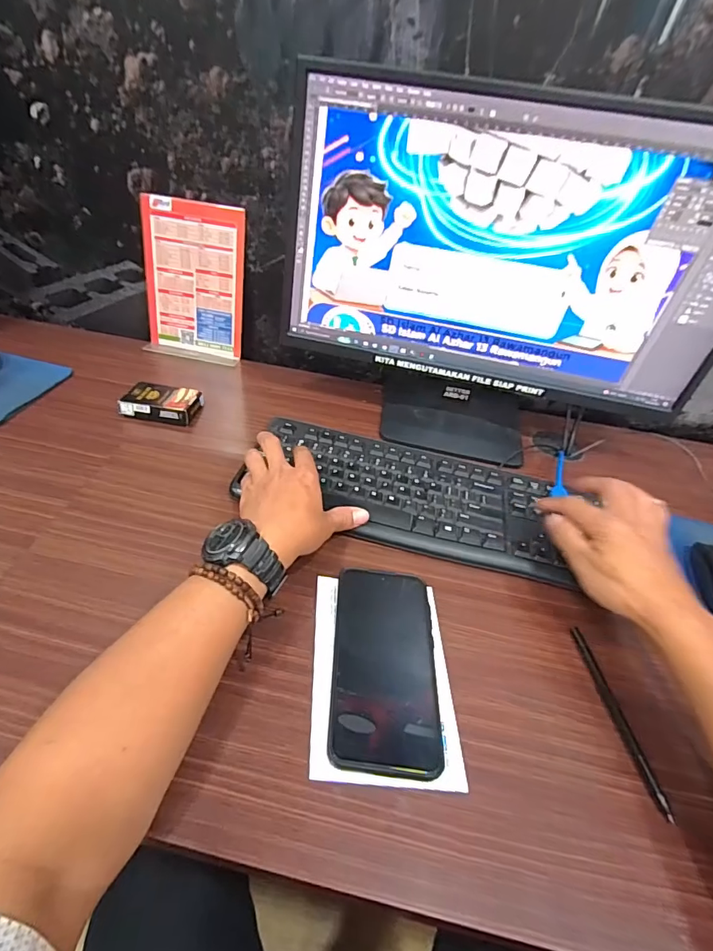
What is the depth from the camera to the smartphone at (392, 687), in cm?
36.7
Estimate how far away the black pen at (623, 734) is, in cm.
35.4
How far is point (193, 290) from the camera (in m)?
0.652
